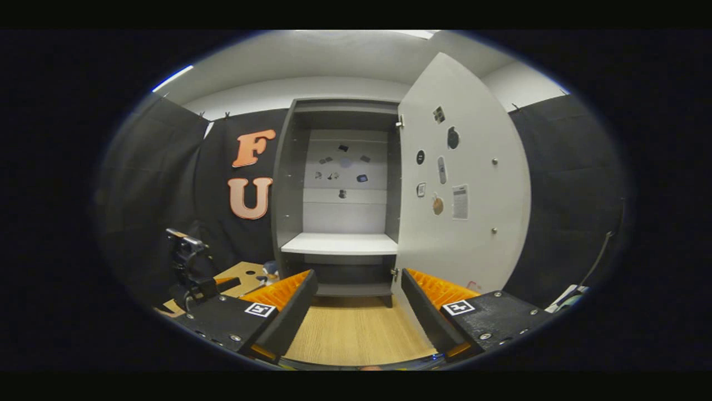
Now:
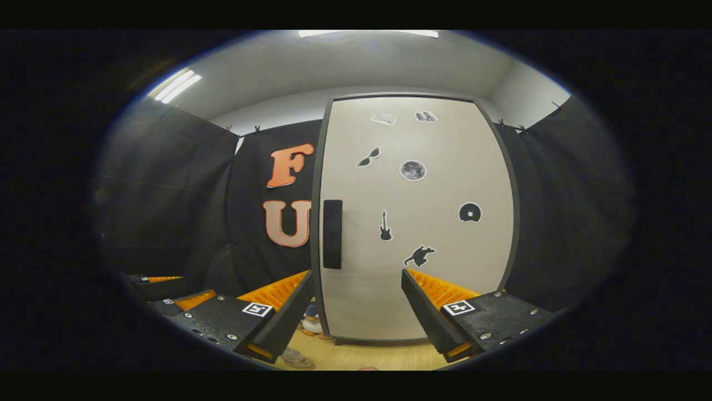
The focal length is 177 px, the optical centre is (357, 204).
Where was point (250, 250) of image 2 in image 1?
[218, 229]
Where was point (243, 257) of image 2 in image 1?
[212, 236]
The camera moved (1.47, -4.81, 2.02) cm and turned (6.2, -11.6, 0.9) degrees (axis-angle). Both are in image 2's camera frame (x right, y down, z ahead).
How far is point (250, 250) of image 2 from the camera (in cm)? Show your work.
Match in image 1: (218, 229)
Lens distortion: too large to triangulate
Depth by eye ≈ 89.9 cm
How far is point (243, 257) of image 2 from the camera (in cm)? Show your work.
Match in image 1: (212, 236)
Lens distortion: too large to triangulate
Depth by eye ≈ 89.0 cm
